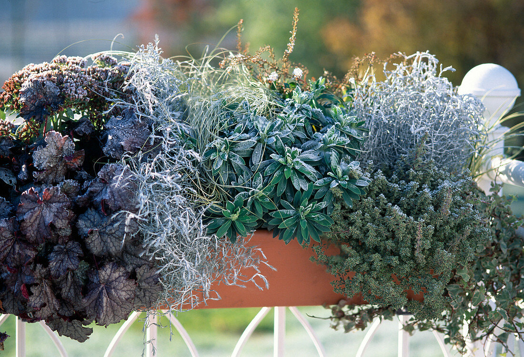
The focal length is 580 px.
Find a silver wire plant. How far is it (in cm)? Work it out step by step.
Position in the image: (177, 192)
Endpoints: (141, 47), (204, 301)
Span in the image = √((204 - 141)² + (301 - 47)²) = 262 px
Actual span ≈ 43.3 cm
Distance from the camera = focal length × actual span / span in the image = 580 × 43.3 / 262 = 95.9 cm
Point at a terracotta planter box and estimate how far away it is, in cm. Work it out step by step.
Position in the image: (286, 280)
Endpoints: (164, 307), (422, 294)
Span in the image = √((422 - 164)² + (307 - 294)²) = 258 px
Actual span ≈ 46.2 cm
Distance from the camera = focal length × actual span / span in the image = 580 × 46.2 / 258 = 103.9 cm
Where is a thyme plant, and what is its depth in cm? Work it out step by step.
Position in the image: (407, 236)
Endpoints: (344, 294), (471, 179)
Span in the image = √((471 - 344)² + (294 - 179)²) = 171 px
Actual span ≈ 29.6 cm
Distance from the camera = focal length × actual span / span in the image = 580 × 29.6 / 171 = 100.4 cm
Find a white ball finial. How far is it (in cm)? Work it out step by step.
Position in the image: (491, 89)
Endpoints: (473, 67), (508, 111)
Span in the image = √((508 - 473)² + (111 - 67)²) = 56 px
Actual span ≈ 12.4 cm
Distance from the camera = focal length × actual span / span in the image = 580 × 12.4 / 56 = 128.4 cm
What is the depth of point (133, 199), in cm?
89.2
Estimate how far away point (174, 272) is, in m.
0.928
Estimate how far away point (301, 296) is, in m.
1.048
